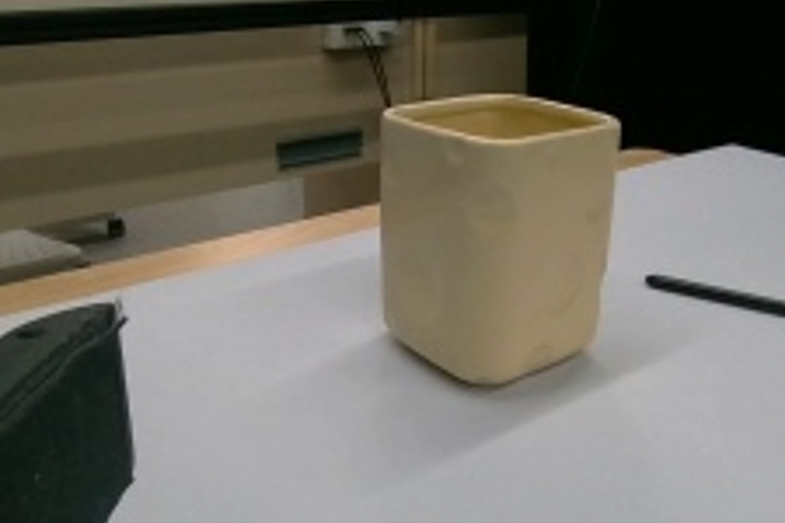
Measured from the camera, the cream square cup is 10.9 inches away.
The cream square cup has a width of 3.8 inches.
